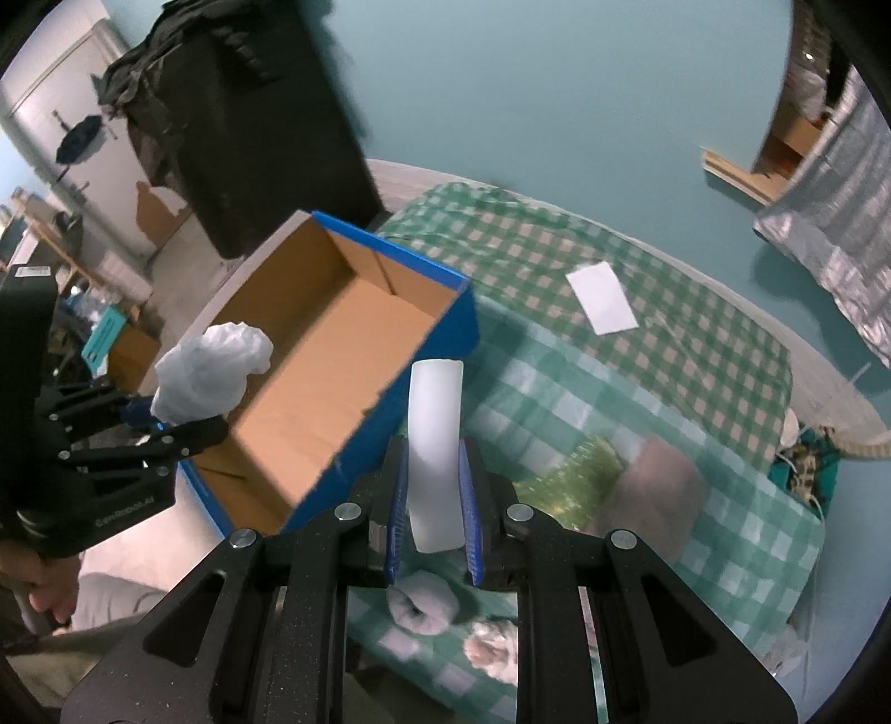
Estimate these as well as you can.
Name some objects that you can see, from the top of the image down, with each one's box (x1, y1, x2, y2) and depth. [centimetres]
1. blue cardboard box: [185, 213, 478, 534], 42.9 cm
2. white paper: [567, 262, 639, 335], 72.0 cm
3. gray rolled cloth: [387, 570, 459, 635], 24.3 cm

